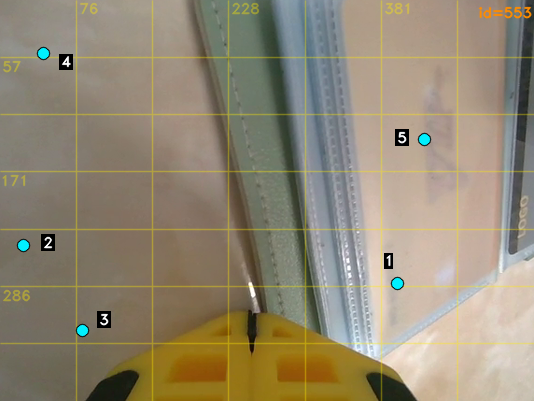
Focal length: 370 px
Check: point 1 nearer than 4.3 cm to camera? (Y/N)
N

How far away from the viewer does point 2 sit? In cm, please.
6.7

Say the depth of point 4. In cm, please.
6.1

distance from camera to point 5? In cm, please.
9.4

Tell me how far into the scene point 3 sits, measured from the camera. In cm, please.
7.6

